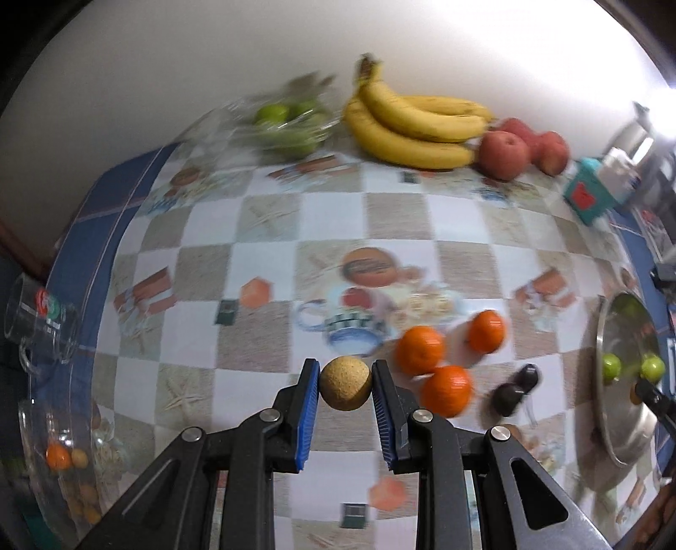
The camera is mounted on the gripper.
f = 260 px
Give an estimate of the distance between the spot at (412, 484) and the spot at (464, 102). Answer in metres. Answer: 0.436 meters.
Give an estimate of the distance between the spot at (244, 175) and the spot at (194, 106). Answer in metres. Answer: 0.214 meters.
Give an estimate of the distance between the spot at (429, 345) and the spot at (491, 159). Answer in metres. Answer: 0.265 meters.
i need the depth for the spot at (491, 159)
Answer in metres. Answer: 0.260 meters.
i need the depth for the spot at (244, 175)
Answer in metres. Answer: 0.284 meters.
